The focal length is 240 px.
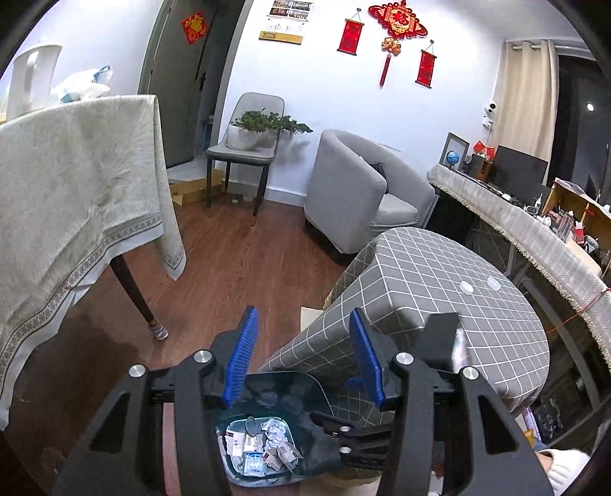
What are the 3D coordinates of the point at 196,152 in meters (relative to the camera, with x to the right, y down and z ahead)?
(-1.282, -1.200, 2.405)

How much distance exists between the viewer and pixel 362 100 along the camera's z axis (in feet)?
4.647

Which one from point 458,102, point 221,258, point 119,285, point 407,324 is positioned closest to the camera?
point 407,324

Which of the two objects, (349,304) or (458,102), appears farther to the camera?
(458,102)

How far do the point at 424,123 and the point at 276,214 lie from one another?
137.8 cm

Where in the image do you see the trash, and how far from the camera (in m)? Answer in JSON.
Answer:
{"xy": [264, 446], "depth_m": 0.450}

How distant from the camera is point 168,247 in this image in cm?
48.1

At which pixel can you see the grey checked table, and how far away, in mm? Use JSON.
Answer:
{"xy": [439, 286], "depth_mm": 354}

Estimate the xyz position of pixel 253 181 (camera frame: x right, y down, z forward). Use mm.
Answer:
(-390, -560, 1748)

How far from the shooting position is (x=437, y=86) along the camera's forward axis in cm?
127.0

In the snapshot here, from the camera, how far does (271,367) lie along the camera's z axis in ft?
1.434

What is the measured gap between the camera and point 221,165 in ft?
5.509

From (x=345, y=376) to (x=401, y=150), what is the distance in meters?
1.730

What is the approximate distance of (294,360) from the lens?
40.3 cm

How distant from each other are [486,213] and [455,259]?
3.152ft

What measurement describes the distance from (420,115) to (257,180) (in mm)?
1406

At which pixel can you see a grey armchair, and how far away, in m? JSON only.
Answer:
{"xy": [355, 191], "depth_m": 1.070}

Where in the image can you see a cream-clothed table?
(76, 191)

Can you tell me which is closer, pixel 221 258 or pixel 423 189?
pixel 221 258

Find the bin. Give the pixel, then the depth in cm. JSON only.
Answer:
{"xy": [267, 397], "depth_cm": 47.7}

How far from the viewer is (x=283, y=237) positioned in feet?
4.617

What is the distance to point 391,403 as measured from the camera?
5.9 centimetres
